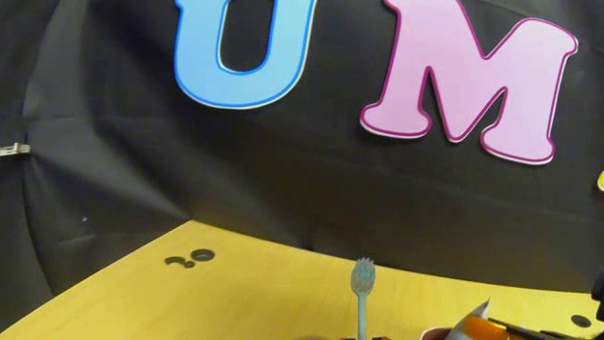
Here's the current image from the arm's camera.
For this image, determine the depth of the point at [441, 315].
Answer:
45.8 centimetres.
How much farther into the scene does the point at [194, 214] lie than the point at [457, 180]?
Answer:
23.9 centimetres.
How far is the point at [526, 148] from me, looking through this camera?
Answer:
44.6 centimetres.
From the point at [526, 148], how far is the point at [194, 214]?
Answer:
75.7 centimetres.
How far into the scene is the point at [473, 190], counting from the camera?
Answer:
50.6 centimetres.
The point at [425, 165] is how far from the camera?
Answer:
52.1 centimetres.
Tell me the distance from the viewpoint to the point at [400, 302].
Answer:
50.2 centimetres.
